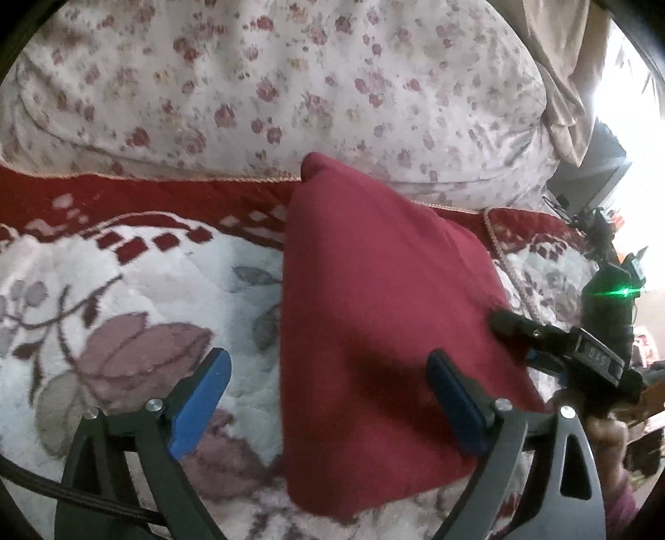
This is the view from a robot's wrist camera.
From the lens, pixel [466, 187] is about 421 millimetres away.
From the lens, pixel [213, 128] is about 245 millimetres away.
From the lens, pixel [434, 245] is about 191 millimetres away.
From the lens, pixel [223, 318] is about 157 millimetres away.
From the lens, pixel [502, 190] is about 462 millimetres away.
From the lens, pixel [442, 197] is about 417 millimetres away.
